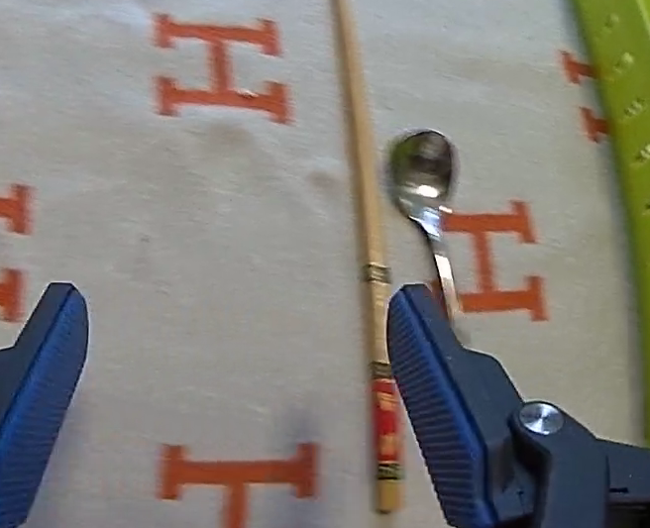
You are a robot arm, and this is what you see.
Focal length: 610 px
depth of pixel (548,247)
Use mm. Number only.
219
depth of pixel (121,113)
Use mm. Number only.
193
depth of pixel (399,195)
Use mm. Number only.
205
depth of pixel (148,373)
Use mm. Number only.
174
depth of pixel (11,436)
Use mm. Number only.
75
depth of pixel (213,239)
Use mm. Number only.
190
